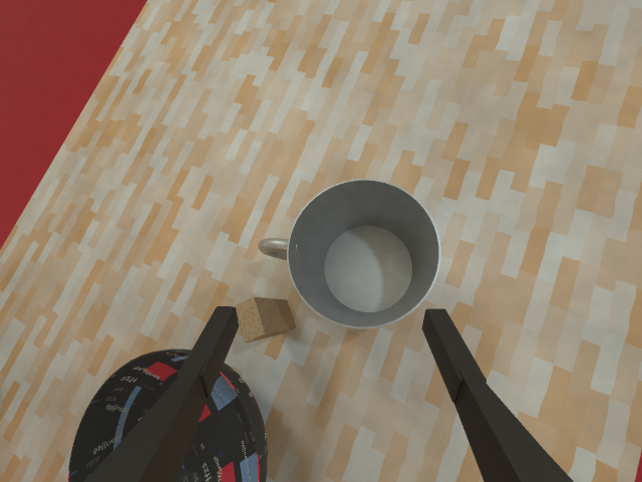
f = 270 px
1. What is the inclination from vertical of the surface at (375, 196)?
5°.
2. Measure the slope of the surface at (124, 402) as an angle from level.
59°.
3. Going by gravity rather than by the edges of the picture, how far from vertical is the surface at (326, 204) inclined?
4°.
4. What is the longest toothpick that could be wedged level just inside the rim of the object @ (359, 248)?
9.3 cm.
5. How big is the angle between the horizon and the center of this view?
71°.
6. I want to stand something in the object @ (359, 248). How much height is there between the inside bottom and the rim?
8.1 cm.
